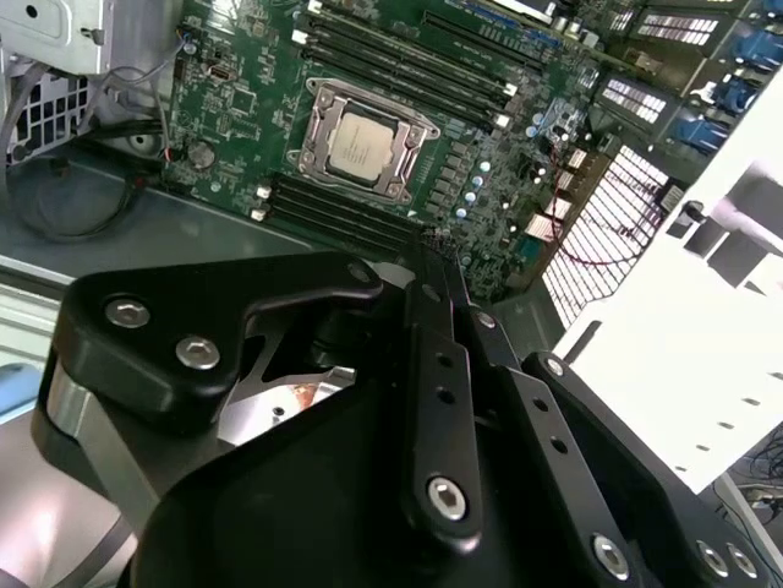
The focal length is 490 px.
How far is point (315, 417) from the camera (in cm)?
7.8
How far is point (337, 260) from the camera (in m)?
0.114
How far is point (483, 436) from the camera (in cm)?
9.0
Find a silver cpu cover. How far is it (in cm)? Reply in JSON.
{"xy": [321, 123], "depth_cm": 35.6}
